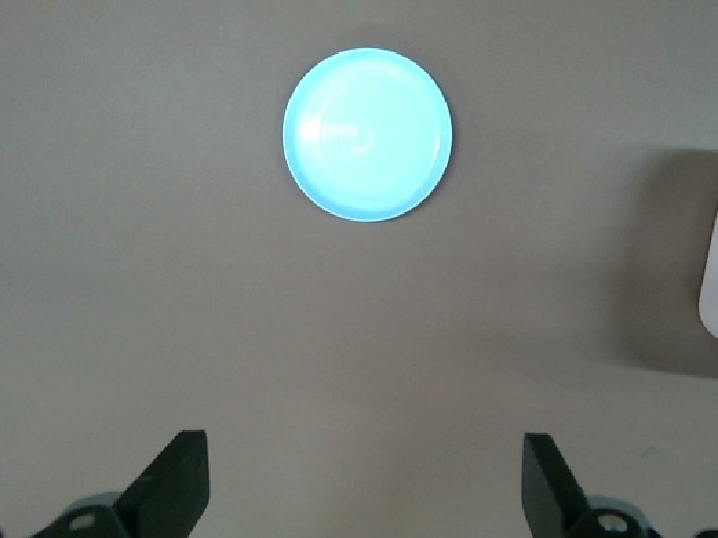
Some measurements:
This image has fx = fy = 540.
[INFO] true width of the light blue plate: 0.184 m.
